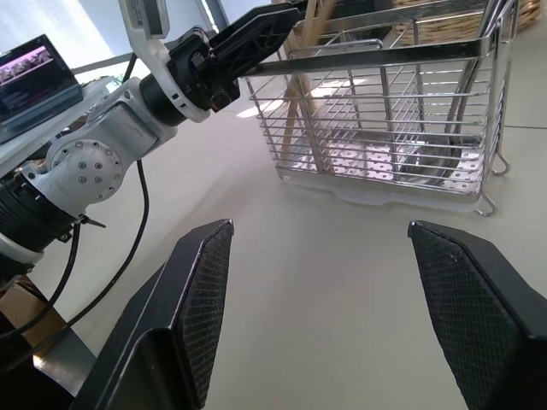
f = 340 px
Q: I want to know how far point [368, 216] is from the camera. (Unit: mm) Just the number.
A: 310
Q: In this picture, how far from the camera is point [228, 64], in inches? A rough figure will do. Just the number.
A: 10
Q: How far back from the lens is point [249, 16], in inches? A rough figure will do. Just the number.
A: 10
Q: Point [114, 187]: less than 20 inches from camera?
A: yes
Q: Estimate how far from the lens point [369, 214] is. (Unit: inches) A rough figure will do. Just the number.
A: 12
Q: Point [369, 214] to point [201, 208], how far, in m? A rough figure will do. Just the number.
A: 0.20
